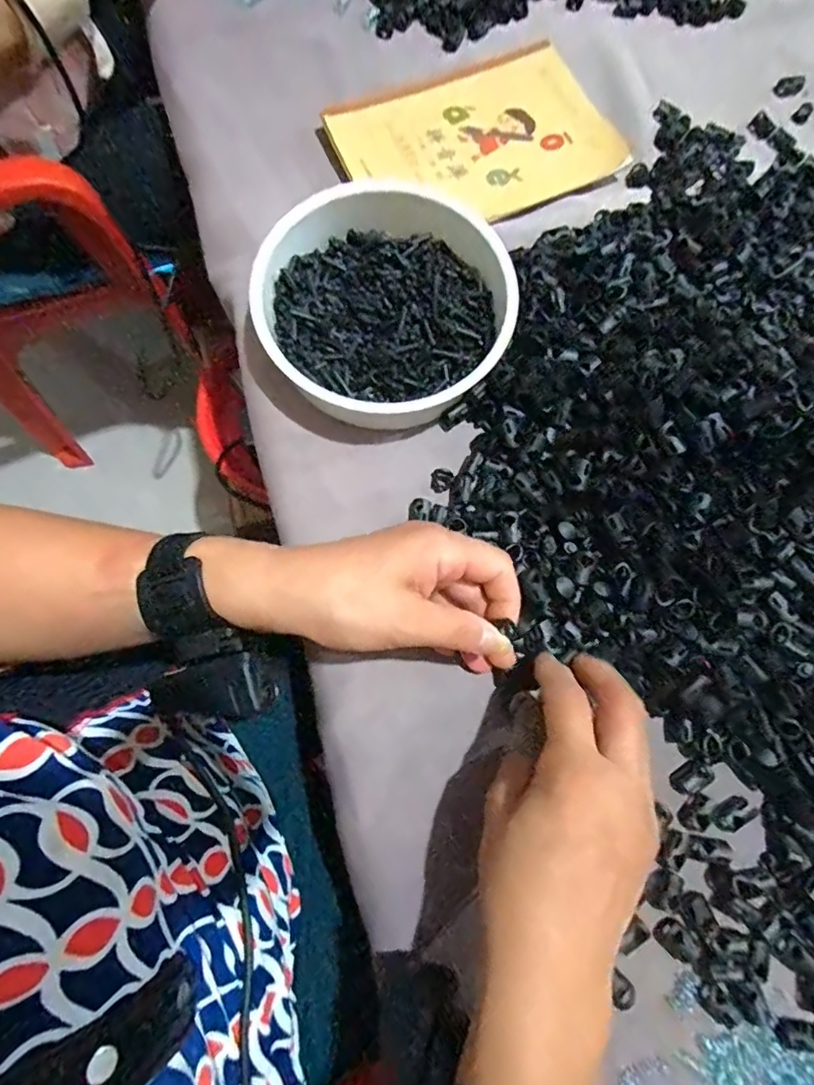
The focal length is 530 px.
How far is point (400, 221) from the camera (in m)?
0.33
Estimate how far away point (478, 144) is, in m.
0.41
